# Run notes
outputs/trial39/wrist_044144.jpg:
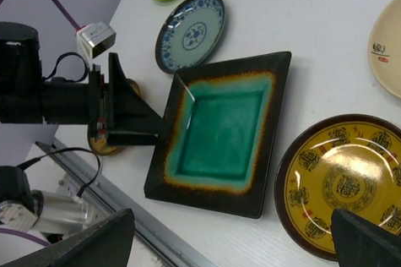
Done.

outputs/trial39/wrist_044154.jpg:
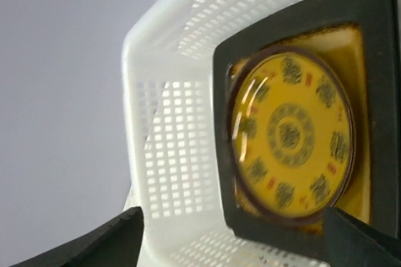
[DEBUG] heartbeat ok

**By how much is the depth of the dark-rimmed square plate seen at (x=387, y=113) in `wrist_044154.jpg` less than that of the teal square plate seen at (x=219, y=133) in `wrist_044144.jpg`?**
24.4 cm

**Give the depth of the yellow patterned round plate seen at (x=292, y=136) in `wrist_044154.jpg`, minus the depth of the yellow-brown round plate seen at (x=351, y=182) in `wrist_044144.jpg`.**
-7.3 cm

